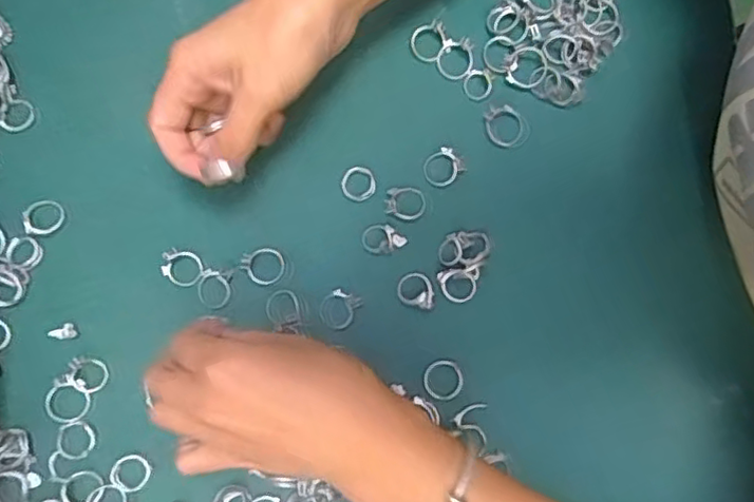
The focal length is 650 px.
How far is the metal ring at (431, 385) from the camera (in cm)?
36.2
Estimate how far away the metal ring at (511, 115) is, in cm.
38.2
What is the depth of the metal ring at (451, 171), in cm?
38.0
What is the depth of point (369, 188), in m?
0.379
